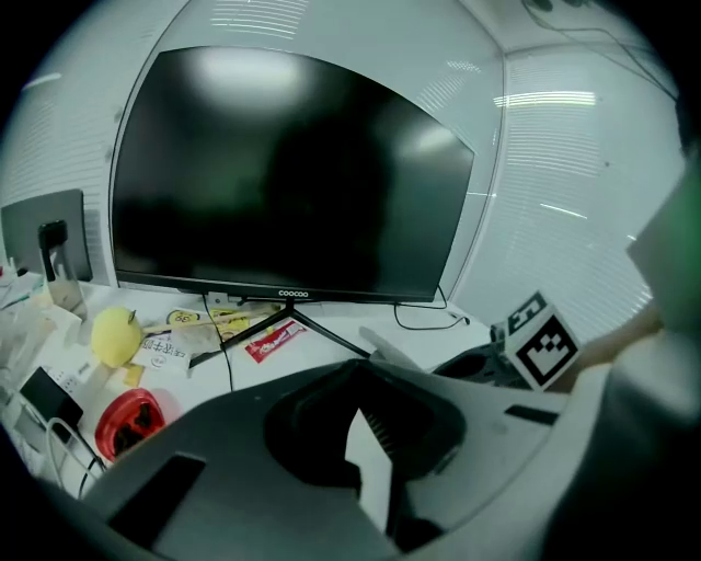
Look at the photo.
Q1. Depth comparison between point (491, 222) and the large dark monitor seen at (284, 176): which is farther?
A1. point (491, 222)

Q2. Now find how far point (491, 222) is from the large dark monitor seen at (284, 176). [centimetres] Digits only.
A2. 84.5

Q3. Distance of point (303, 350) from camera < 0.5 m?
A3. Yep.

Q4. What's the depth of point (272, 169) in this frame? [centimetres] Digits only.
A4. 17.2

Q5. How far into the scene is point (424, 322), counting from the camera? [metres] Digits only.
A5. 0.496

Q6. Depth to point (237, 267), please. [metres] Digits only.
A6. 0.201

